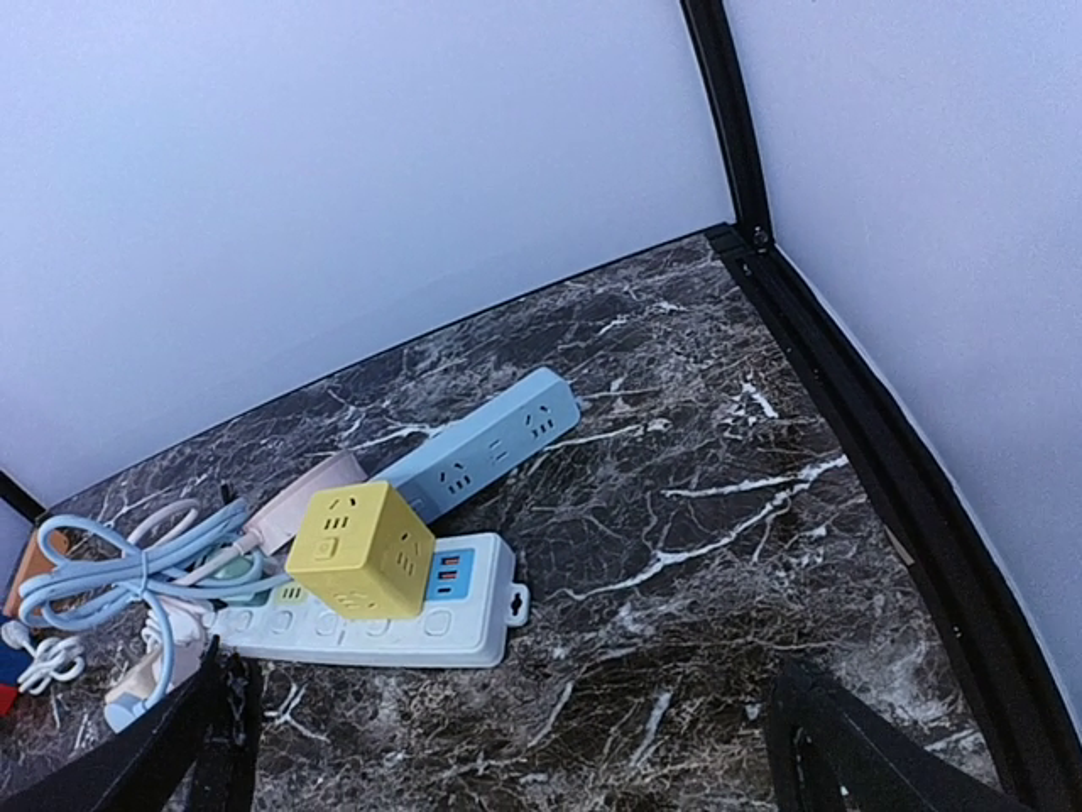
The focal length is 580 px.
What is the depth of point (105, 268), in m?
0.522
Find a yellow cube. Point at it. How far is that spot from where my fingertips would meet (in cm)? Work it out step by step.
Where the fingertips would meet: at (527, 701), depth ≈ 9.4 cm
Yellow cube: at (362, 550), depth ≈ 28.8 cm
Ahead = object depth - fingertip depth = 28.8 - 9.4 = 19.4 cm
Right of the fingertips ≈ -8.5 cm
Down from the fingertips ≈ 2.3 cm
Straight-line distance = sqrt(ahead^2 + right^2 + down^2) = sqrt(19.4^2 + (-8.5)^2 + 2.3^2) = 21.3 cm
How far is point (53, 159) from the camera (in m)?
0.431
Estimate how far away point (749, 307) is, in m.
0.433
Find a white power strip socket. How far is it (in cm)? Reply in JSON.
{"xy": [475, 599], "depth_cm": 31.3}
